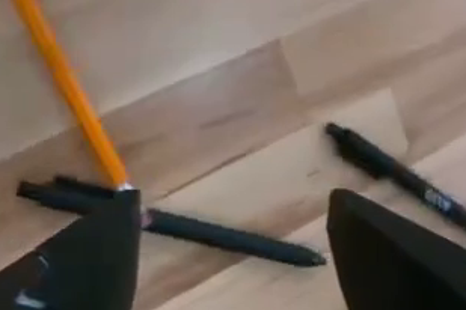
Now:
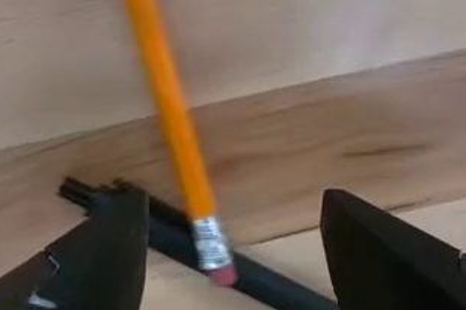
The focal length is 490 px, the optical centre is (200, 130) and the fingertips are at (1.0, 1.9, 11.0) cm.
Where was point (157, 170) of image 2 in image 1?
[83, 163]
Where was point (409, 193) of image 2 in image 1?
[246, 143]
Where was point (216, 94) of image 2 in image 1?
[113, 103]
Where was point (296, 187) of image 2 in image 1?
[178, 154]
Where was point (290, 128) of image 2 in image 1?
[165, 117]
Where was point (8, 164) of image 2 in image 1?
out of view
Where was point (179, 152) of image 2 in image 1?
[98, 146]
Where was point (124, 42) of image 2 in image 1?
[44, 80]
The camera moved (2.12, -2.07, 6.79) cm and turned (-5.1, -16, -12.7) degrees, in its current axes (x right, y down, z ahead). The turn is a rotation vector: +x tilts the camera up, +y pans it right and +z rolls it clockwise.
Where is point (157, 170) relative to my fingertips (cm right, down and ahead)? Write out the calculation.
In image 1: (83, 163)
Lens distortion: small
Corrected for the turn = (83, 163) rotated by (5.1, 16, 12.7) degrees = (222, 108)
Parallax in x = 222 - 157 = 65 px
Pixels from centre = 222 - 200 = 22 px
Depth = (focal length * move right - pixels from centre * move ahead) / parallax = (490 * 2.12 - 22 * 6.79) / 65 = (1038.8 - 149.38) / 65 = 889.42 / 65 = 13.7 cm
Right of the camera = (x - centre x) * depth / focal length = (157 - 200) * 13.7 / 490 = -1.2 cm
Down from the camera = (y - centre y) * depth / focal length = (170 - 130) * 13.7 / 490 = 1.1 cm
Offset = (right, down, depth) - fingertips = (-1.2, 1.1, 13.7) - (1.0, 1.9, 11.0) = (-2.2, -0.8, 2.7) cm
Between the fingers? no
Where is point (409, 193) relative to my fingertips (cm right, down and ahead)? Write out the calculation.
In image 1: (246, 143)
Lens distortion: small
Corrected for the turn = (246, 143) rotated by (5.1, 16, 12.7) degrees = (391, 125)
Parallax in y = 125 - 193 = -68 px
Pixels from centre = 125 - 130 = -5 px
Depth = (focal length * move down - pixels from centre * move ahead) / parallax = (490 * (-2.07) - (-5) * 6.79) / (-68) = (-1014.3 - (-33.95)) / (-68) = -980.35 / (-68) = 14.4 cm
Right of the camera = (x - centre x) * depth / focal length = (409 - 200) * 14.4 / 490 = 6.1 cm
Down from the camera = (y - centre y) * depth / focal length = (193 - 130) * 14.4 / 490 = 1.9 cm
Offset = (right, down, depth) - fingertips = (6.1, 1.9, 14.4) - (1.0, 1.9, 11.0) = (5.1, 0.0, 3.4) cm
Between the fingers? no
